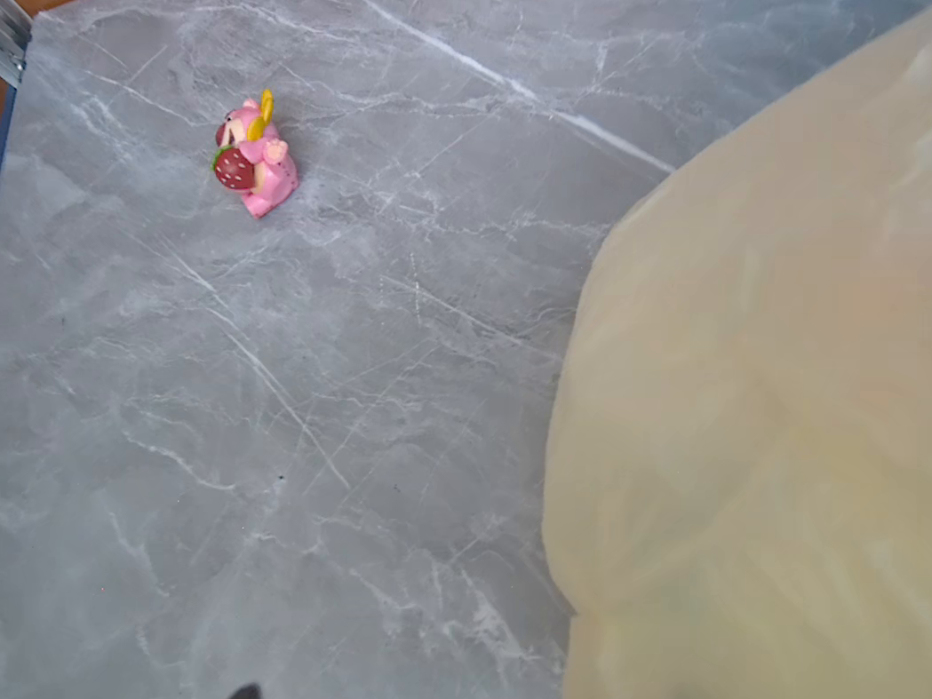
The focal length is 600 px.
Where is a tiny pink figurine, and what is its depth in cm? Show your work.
Location: (250, 166)
Opposite edges: (214, 170), (287, 146)
Apparent span = √((287 - 214)² + (170 - 146)²) = 77 px
True span ≈ 4.1 cm
Depth = focal length × true span / apparent span = 600 × 4.1 / 77 = 31.9 cm
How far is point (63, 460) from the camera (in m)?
0.351
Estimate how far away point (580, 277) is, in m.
0.300
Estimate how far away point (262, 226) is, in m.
0.364
